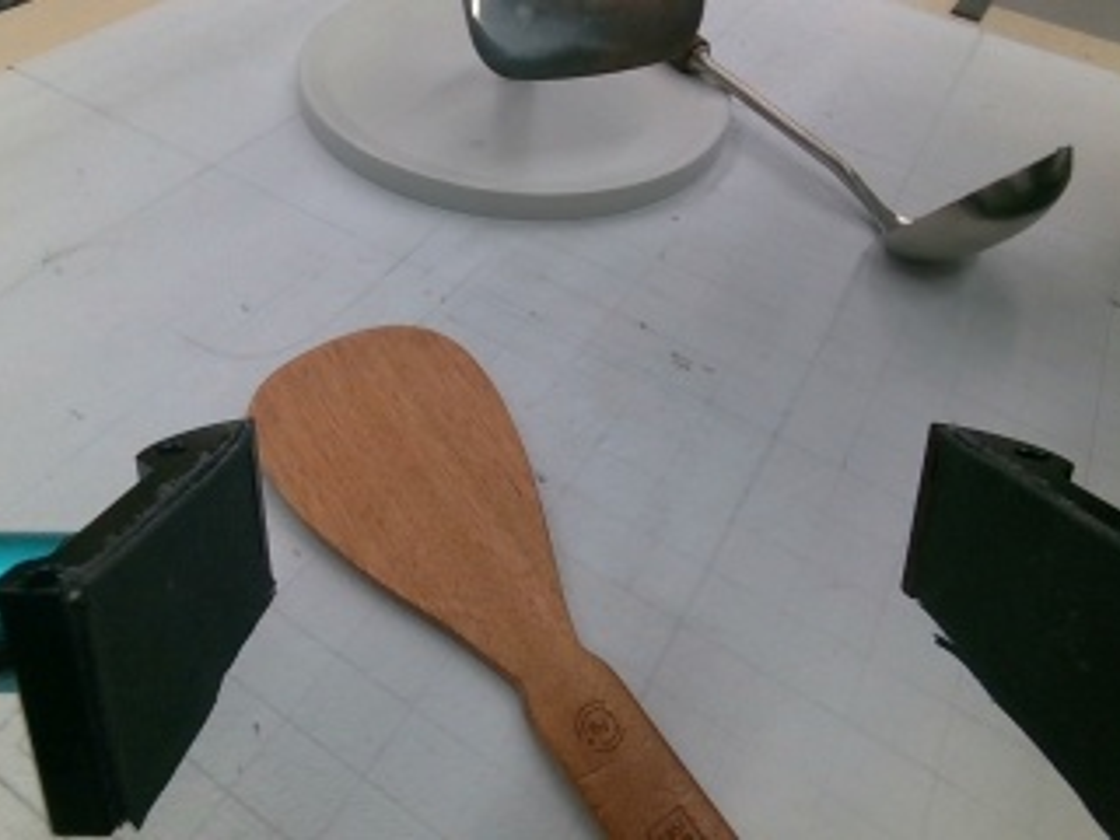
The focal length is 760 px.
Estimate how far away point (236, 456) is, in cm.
8.6
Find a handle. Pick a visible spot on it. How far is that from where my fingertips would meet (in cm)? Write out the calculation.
Where the fingertips would meet: at (576, 469), depth ≈ 11.4 cm
Handle: at (649, 799), depth ≈ 17.3 cm
Forward = object depth − fingertip depth = 17.3 − 11.4 = 5.9 cm
Right of the fingertips ≈ 2.2 cm
Down from the fingertips ≈ 8.0 cm
Straight-line distance = √(forward² + right² + down²) = √(5.9² + 2.2² + 8.0²) = 10.2 cm
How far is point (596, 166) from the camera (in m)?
0.325
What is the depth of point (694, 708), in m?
0.195
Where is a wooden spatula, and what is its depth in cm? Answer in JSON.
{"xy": [390, 442], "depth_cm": 23.1}
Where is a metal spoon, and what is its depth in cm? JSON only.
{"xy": [544, 40], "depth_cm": 28.3}
